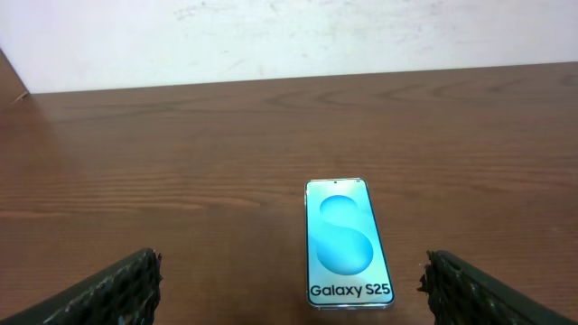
Which sits in front relative to the camera, pixel (256,185) or pixel (372,208)?
pixel (372,208)
Is the gap between the camera and pixel (414,51) smaller than 100 centimetres? True or false?
true
For this image, determine the depth of pixel (399,284).
about 24.7 centimetres
Which is nearest the camera out of pixel (120,62) and pixel (260,208)?
pixel (260,208)
Work out how far pixel (399,284) is from pixel (372,208).
about 7.9 centimetres
Judging from the image, how far is pixel (414,51) from pixel (256,185)?
about 43.8 centimetres
